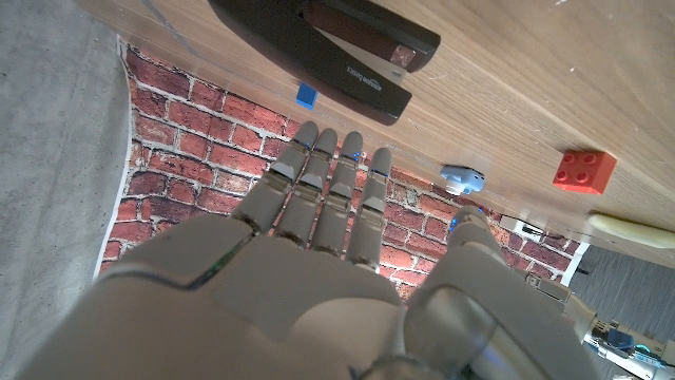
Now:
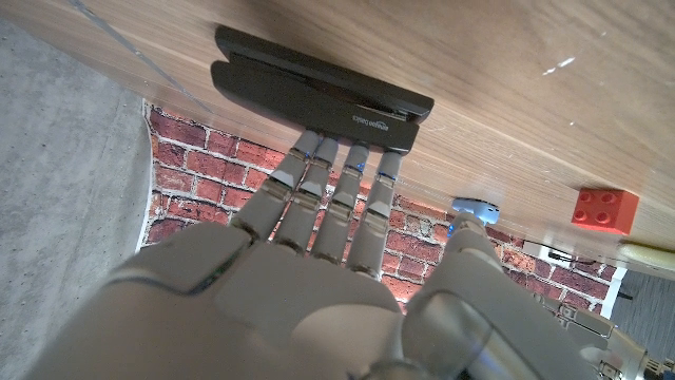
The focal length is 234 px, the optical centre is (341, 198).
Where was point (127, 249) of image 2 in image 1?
[106, 201]
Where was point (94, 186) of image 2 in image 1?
[66, 128]
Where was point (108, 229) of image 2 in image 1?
[84, 178]
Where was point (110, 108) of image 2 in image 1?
[78, 39]
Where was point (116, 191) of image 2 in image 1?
[91, 137]
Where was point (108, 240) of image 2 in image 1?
[85, 189]
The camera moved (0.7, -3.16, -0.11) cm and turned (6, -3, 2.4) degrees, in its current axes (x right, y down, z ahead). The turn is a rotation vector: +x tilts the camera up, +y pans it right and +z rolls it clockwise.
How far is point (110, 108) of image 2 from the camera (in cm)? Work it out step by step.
Same point in image 1: (78, 39)
Lens distortion: small, but non-square pixels can throw off triangulation
Depth by eye ≈ 49.5 cm
